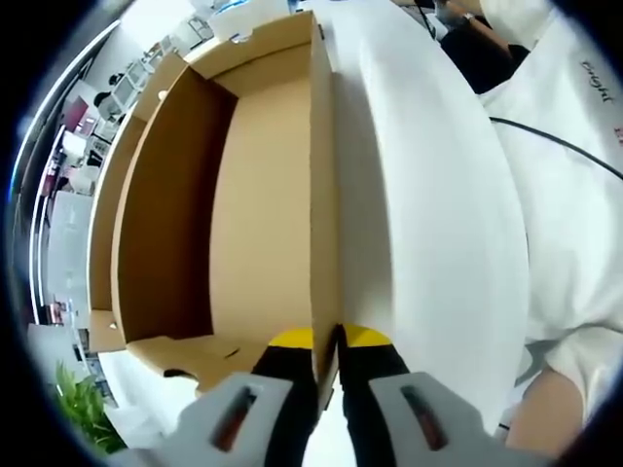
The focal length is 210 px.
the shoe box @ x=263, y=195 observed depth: 17.0 centimetres
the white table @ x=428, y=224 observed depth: 14.2 centimetres
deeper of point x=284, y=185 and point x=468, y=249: Point x=284, y=185
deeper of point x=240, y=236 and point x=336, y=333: Point x=240, y=236
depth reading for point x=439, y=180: 14.4 centimetres
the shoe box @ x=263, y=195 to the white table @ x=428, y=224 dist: 13.7 centimetres
